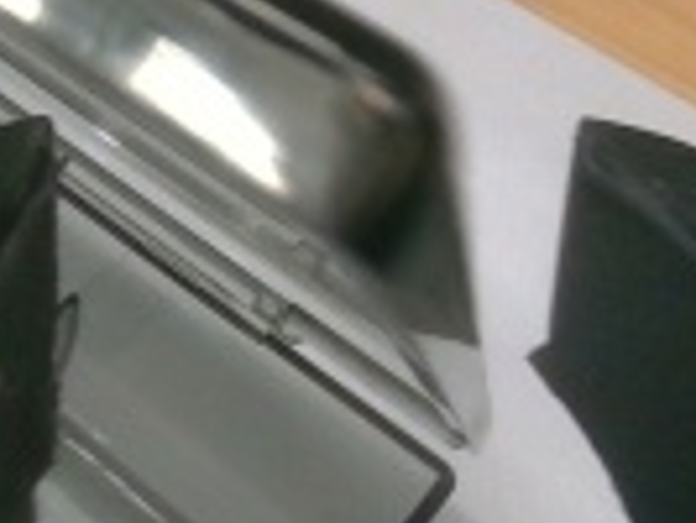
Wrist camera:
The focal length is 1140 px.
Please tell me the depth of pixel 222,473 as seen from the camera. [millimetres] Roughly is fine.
188 millimeters.
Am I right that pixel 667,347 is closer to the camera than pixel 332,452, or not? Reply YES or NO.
YES.
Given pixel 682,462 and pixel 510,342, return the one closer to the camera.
Pixel 682,462.
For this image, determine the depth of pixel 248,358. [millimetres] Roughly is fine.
204 millimeters.
